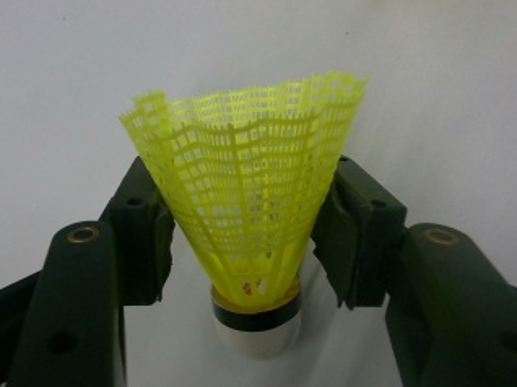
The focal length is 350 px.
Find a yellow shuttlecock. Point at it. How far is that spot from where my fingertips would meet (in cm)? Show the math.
Where the fingertips would meet: at (248, 212), depth: about 11.2 cm
Yellow shuttlecock: at (246, 199), depth: about 7.8 cm
Forward = object depth - fingertip depth = 7.8 - 11.2 = -3.4 cm
Right of the fingertips: about -0.4 cm
Down from the fingertips: about -0.5 cm
Straight-line distance = sqrt(forward^2 + right^2 + down^2) = sqrt((-3.4)^2 + (-0.4)^2 + (-0.5)^2) = 3.5 cm
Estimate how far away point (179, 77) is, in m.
0.156
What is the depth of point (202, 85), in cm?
15.2
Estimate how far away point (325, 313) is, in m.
0.115
